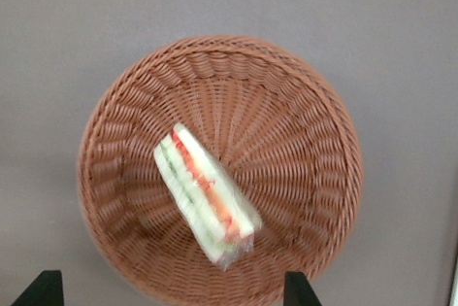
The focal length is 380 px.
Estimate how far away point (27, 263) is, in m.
0.462
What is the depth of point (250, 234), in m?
0.325
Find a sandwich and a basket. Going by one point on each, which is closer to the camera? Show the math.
Sandwich: at (204, 192), depth ≈ 35.2 cm
Basket: at (299, 112), depth ≈ 41.2 cm
Comparison: 35.2 < 41.2
Answer: sandwich
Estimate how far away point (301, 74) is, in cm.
36.9
